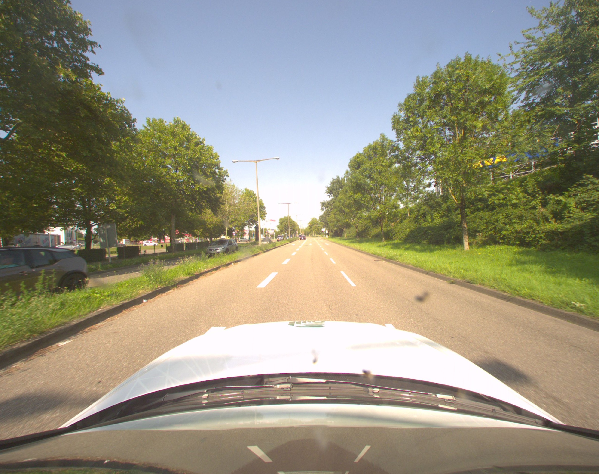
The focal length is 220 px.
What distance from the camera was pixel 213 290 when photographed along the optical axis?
6768 millimetres

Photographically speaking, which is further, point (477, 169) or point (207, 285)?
point (477, 169)

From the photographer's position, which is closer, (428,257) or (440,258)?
(440,258)

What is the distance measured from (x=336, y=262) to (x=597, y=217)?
414 inches

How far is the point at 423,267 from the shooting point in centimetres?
911

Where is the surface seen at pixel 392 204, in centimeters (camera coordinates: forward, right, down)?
(2483, 981, -338)

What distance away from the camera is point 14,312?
3617 millimetres

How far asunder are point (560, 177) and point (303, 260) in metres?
17.4

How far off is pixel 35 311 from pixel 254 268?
330 inches

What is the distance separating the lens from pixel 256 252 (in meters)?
19.4

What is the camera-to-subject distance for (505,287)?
5.32 metres

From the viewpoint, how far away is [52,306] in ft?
13.7

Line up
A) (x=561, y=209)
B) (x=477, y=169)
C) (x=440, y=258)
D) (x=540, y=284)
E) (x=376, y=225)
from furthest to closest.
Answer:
1. (x=376, y=225)
2. (x=561, y=209)
3. (x=440, y=258)
4. (x=477, y=169)
5. (x=540, y=284)

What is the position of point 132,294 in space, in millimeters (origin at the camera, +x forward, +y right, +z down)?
(5494, -4187, 1434)

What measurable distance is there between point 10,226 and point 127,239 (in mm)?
11792

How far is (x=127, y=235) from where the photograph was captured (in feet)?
101

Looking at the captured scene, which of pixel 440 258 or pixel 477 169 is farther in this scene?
pixel 440 258

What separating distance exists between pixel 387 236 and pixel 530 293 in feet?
94.8

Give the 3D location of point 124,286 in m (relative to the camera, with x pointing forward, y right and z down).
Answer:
(6.19, -4.95, 1.39)

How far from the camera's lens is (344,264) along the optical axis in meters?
12.2

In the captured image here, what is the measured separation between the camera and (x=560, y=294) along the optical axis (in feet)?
14.2

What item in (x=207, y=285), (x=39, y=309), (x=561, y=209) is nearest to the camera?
(x=39, y=309)

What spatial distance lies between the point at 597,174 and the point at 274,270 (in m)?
17.1
